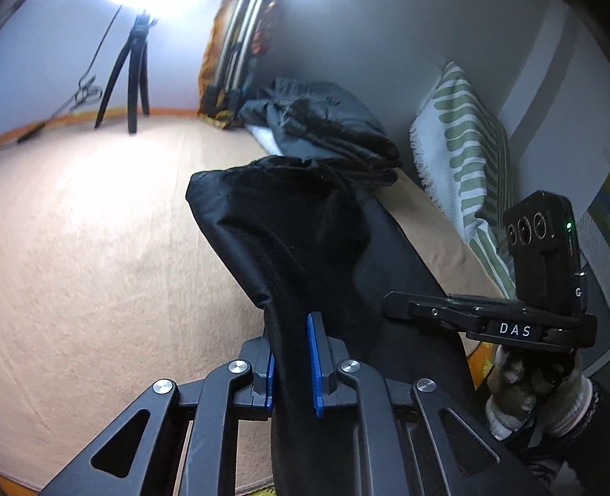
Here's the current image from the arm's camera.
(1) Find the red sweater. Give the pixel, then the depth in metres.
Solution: No red sweater visible.
